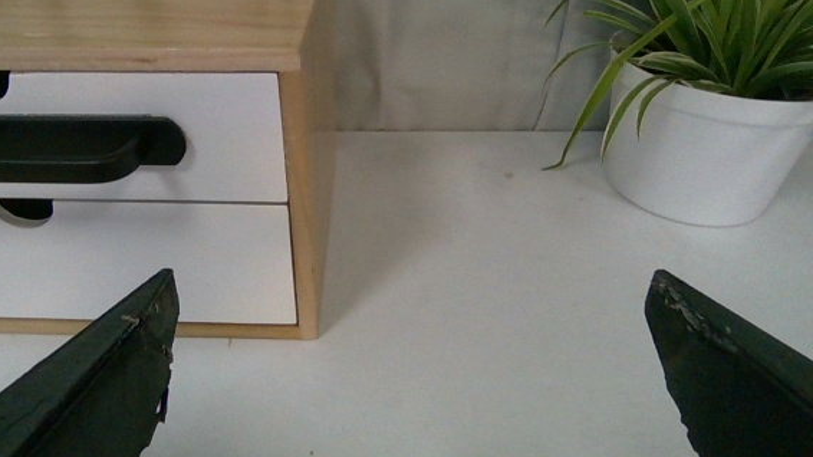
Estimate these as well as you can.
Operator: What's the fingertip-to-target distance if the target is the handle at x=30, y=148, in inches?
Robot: From the fingertips, the distance to the handle at x=30, y=148 comes to 10 inches.
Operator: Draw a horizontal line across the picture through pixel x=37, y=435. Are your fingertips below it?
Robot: No.
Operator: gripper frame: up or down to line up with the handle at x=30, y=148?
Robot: For pointing at the handle at x=30, y=148, the required vertical shift in the end effector's frame is down.
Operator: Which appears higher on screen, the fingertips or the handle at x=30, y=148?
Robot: The handle at x=30, y=148 is higher in the picture.
